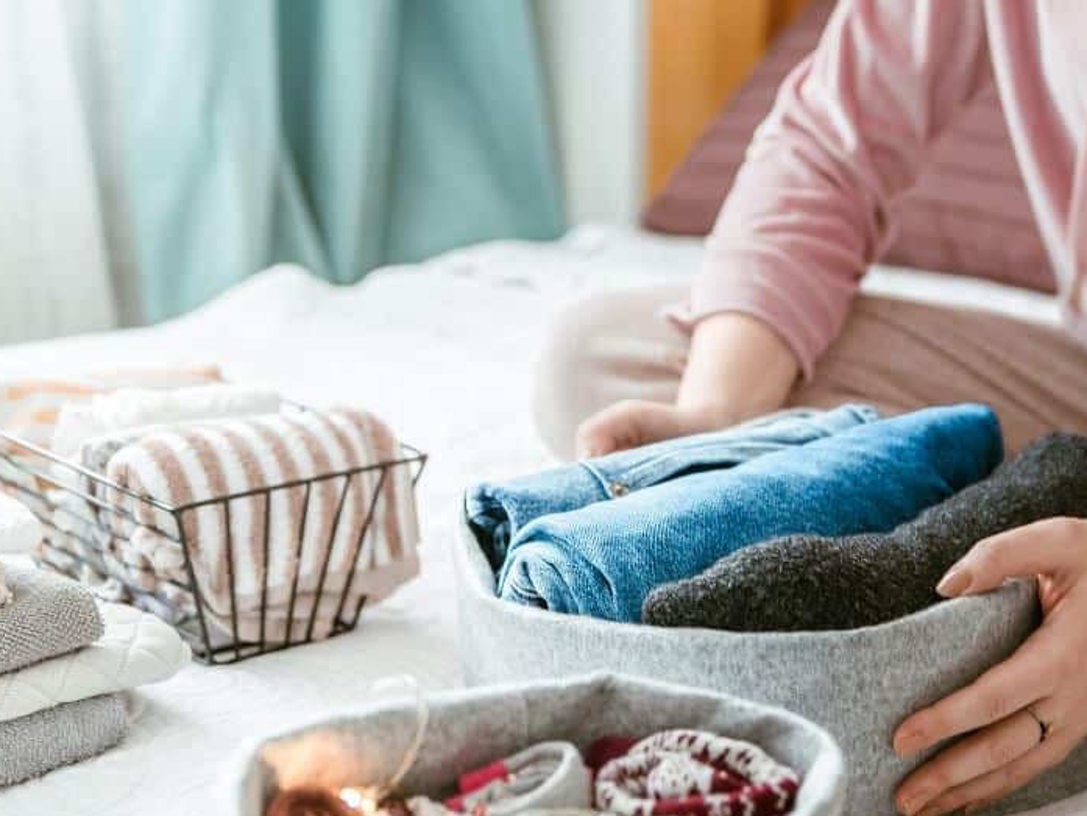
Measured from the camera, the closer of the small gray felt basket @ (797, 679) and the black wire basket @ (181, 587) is the small gray felt basket.
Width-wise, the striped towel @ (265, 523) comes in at 0.18 meters.
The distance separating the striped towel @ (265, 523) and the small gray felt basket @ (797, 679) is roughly 0.38 meters.
